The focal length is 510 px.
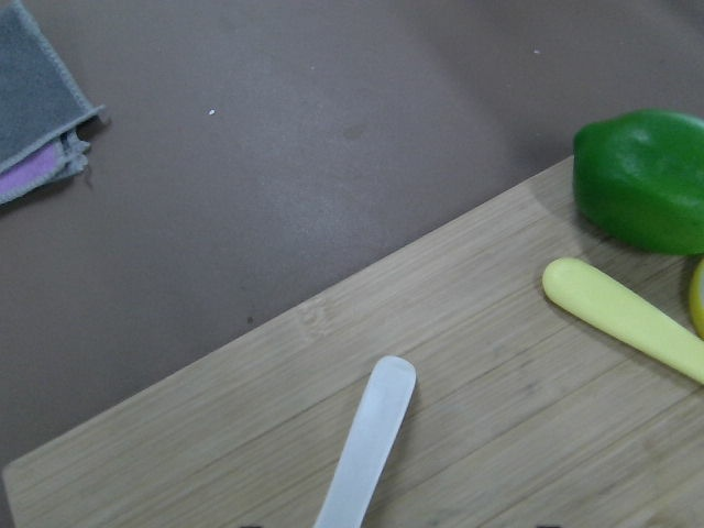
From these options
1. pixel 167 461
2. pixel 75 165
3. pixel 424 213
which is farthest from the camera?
pixel 75 165

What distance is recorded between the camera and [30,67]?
0.29 metres

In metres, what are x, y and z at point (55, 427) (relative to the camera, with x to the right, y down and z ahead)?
(-0.134, 0.074, 0.228)

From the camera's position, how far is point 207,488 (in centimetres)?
19.9

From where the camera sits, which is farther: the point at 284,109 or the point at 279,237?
the point at 284,109

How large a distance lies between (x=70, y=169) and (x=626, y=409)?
0.29m

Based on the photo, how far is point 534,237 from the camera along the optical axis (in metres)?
0.22

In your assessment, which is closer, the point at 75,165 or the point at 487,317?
the point at 487,317

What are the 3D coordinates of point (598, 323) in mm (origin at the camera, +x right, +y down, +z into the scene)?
(97, 24, 200)

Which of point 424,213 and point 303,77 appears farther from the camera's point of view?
point 303,77

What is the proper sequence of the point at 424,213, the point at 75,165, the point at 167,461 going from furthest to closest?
the point at 75,165 > the point at 424,213 > the point at 167,461

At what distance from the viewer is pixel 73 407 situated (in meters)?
0.23

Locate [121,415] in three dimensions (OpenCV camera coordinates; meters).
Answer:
(-0.097, 0.064, 0.212)

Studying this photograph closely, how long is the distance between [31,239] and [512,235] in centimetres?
24.1

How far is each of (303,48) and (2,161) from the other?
175 mm

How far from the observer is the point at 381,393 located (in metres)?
0.19

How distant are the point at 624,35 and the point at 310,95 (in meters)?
0.18

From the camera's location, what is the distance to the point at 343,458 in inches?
7.32

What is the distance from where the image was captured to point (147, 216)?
263mm

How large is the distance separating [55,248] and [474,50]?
0.815ft

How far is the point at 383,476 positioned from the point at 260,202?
0.470 ft

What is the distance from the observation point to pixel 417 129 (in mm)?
268

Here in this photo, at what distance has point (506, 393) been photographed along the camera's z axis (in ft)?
0.66
